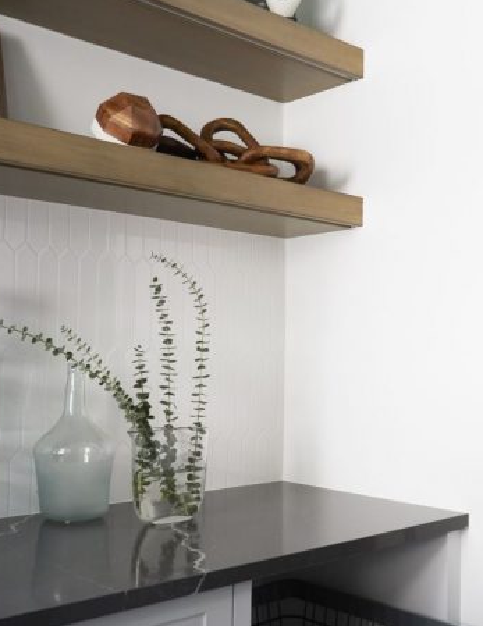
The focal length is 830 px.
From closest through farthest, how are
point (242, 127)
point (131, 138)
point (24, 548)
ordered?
point (24, 548) → point (131, 138) → point (242, 127)

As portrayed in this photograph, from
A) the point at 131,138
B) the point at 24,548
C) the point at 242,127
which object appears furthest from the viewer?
the point at 242,127

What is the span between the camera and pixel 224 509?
177cm

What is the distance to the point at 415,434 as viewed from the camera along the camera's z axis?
1.86m

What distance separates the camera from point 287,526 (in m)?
1.58

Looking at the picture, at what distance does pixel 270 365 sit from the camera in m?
2.20

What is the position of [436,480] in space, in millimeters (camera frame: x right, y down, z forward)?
(435, 374, 1806)

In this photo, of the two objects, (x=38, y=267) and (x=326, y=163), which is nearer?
(x=38, y=267)

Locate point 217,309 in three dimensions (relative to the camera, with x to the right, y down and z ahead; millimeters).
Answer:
(-56, -2, 2086)

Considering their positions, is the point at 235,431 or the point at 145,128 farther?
the point at 235,431

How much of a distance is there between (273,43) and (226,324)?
0.64m

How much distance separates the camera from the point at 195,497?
5.31 feet

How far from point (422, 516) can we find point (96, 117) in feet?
3.39

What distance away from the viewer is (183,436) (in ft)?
6.19

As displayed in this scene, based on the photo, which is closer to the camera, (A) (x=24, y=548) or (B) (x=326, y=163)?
(A) (x=24, y=548)

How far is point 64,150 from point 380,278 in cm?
81

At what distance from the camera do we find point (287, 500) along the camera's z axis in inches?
74.7

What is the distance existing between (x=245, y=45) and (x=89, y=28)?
0.33 meters

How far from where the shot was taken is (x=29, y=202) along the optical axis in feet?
5.84

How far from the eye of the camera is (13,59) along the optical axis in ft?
5.83

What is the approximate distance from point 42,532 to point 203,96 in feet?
3.72

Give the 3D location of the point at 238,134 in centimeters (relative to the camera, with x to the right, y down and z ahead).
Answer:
(0, -40, 199)

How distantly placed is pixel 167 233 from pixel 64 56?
42 cm
